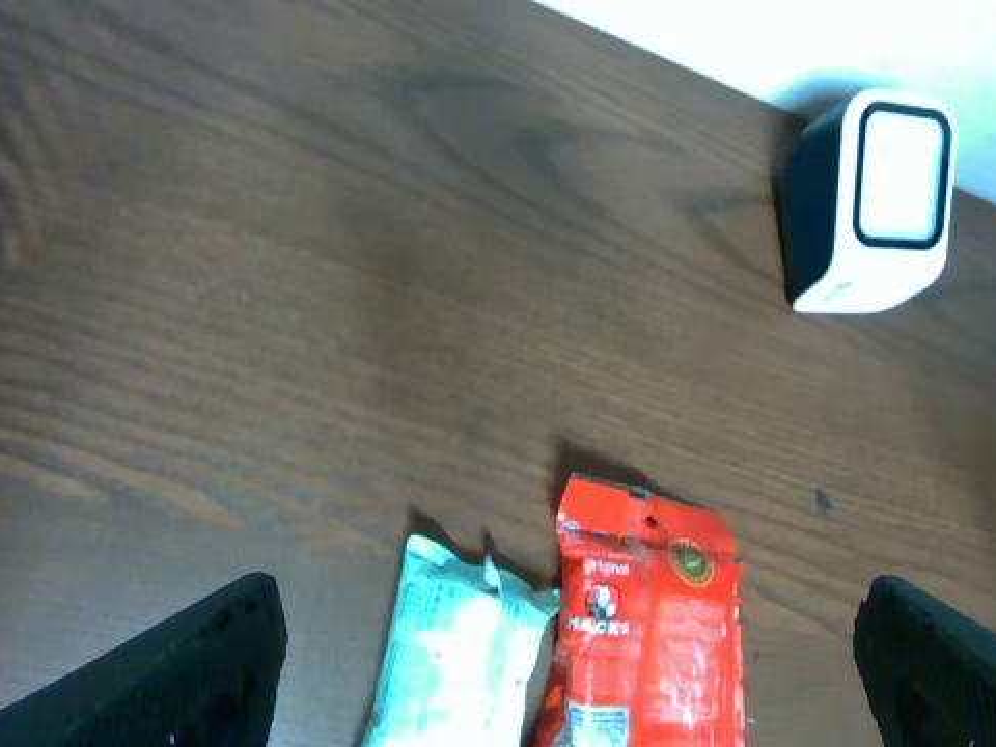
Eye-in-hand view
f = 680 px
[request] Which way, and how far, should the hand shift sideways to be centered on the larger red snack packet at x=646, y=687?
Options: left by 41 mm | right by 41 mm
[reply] right by 41 mm
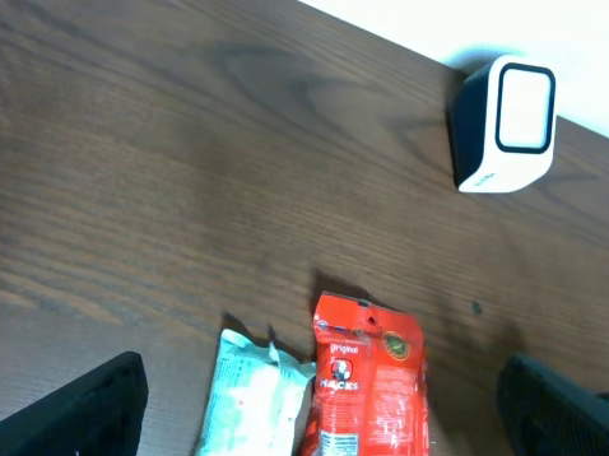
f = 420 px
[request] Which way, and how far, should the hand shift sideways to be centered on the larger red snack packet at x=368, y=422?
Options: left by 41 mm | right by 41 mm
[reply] right by 41 mm
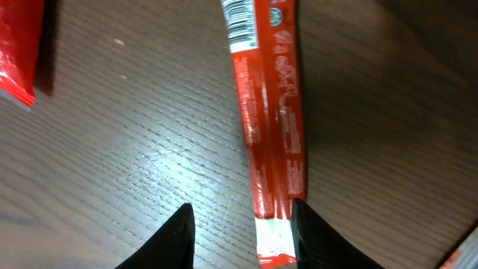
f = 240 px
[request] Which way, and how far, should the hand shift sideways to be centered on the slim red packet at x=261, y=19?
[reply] Right by 11 mm.
